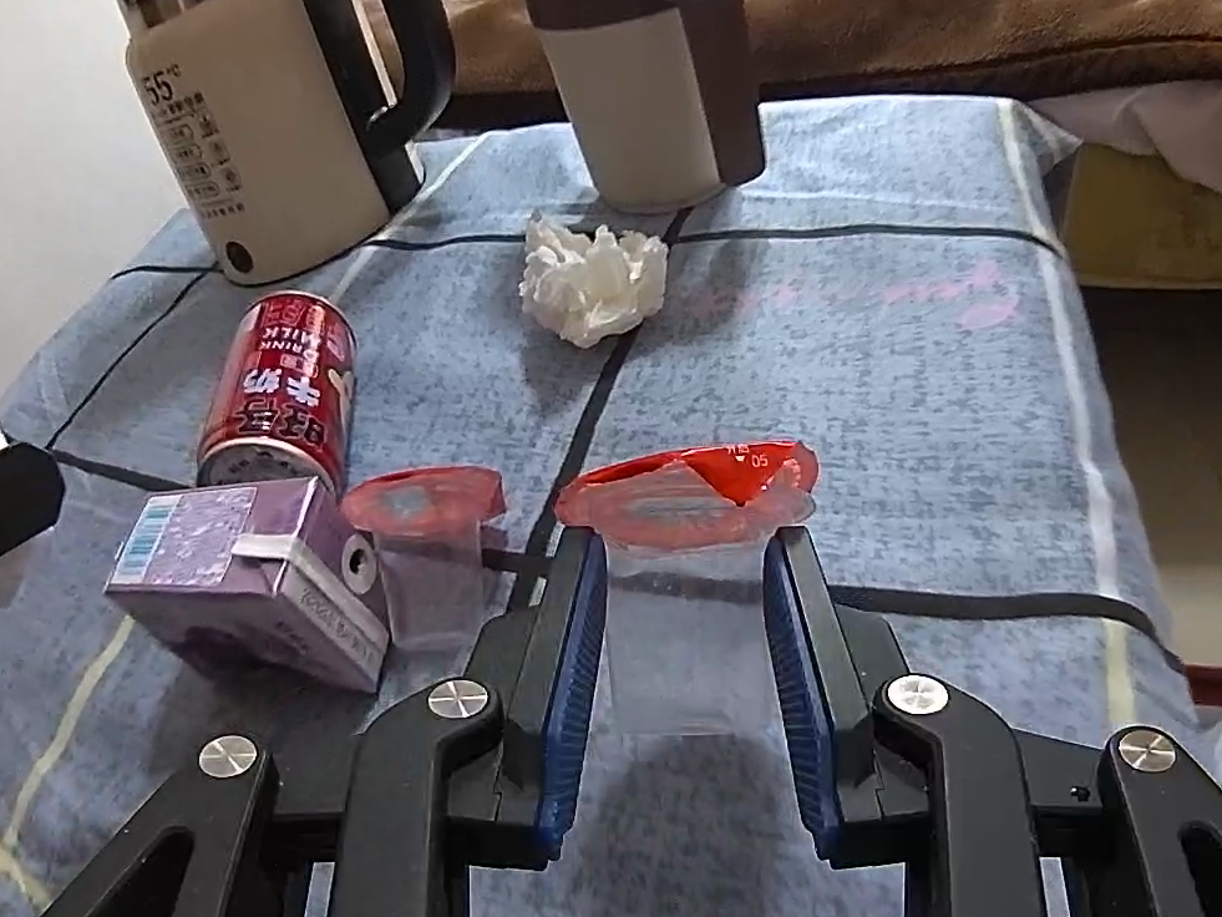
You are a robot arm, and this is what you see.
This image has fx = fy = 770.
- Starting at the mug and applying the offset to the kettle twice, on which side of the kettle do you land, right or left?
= left
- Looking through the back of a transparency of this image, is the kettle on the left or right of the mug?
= right
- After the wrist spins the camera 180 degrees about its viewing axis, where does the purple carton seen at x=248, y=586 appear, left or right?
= right
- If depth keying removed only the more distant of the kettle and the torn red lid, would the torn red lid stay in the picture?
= yes
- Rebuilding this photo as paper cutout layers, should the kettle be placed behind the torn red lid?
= yes
